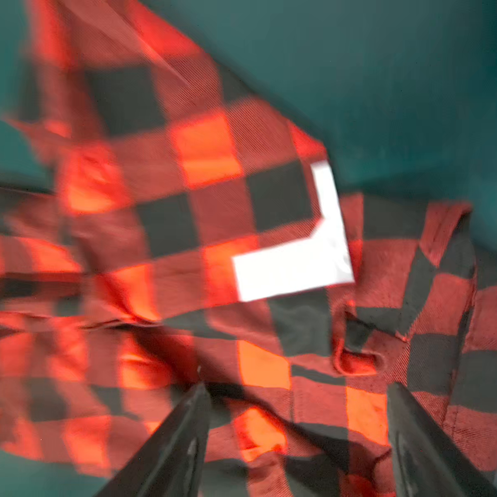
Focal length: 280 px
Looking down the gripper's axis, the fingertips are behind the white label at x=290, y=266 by 9.3 centimetres.
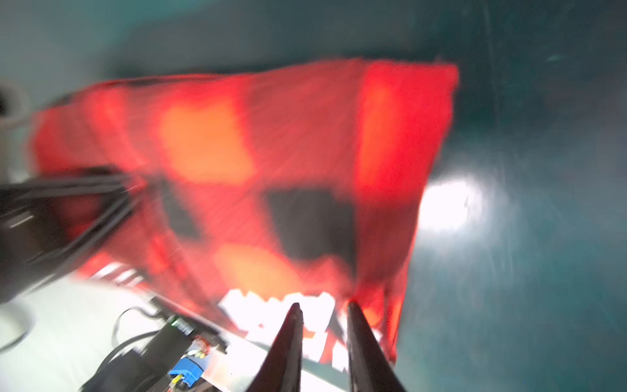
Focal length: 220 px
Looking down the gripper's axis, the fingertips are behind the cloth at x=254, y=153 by 3.9 centimetres.
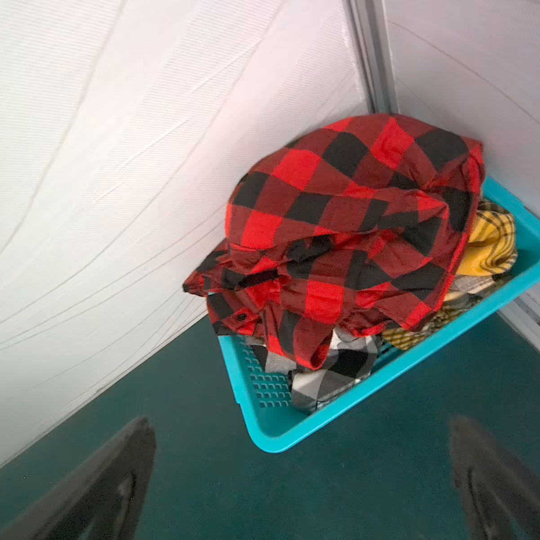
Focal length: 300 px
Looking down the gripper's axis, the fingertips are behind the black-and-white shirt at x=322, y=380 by 19.0 centimetres.
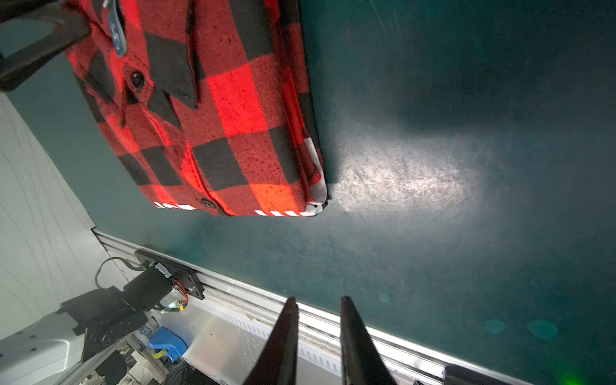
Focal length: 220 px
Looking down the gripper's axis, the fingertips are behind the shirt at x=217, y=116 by 9.6 centimetres.
